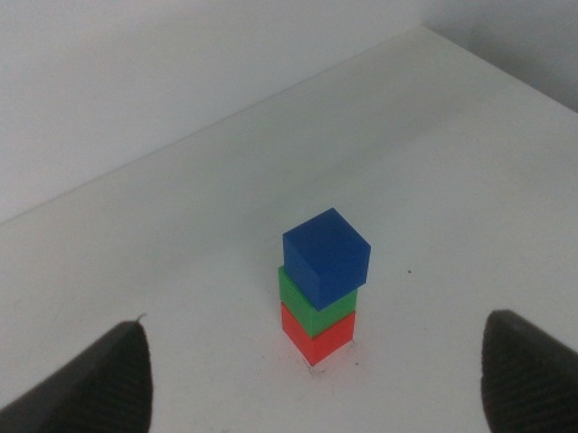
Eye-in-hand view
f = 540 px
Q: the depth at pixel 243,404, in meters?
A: 0.497 meters.
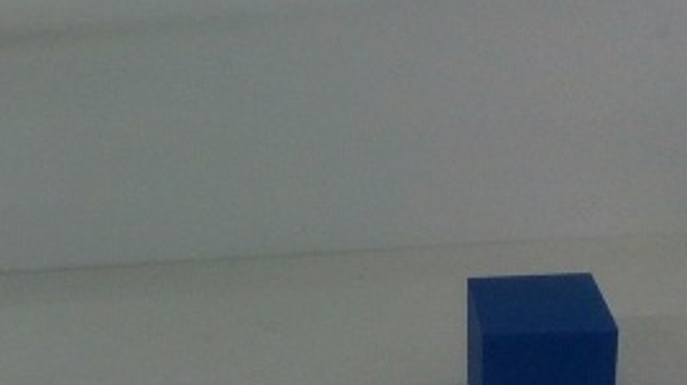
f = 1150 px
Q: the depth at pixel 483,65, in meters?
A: 0.629 meters.
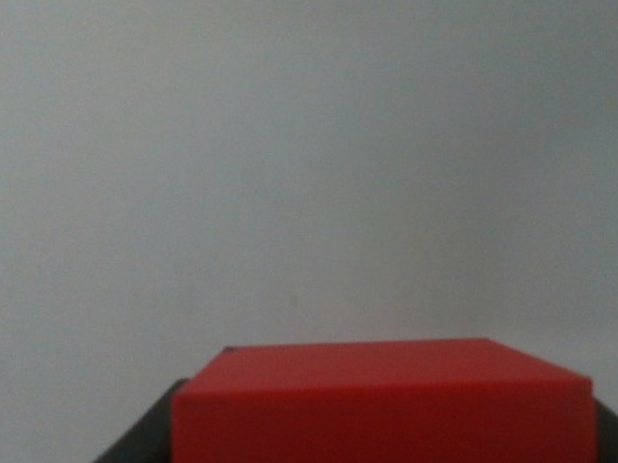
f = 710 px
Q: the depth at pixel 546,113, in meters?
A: 0.184 meters.
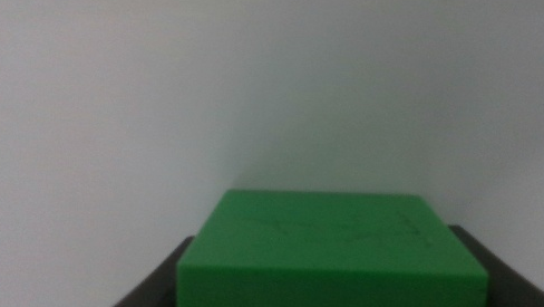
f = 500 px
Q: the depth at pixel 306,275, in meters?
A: 0.091 meters.
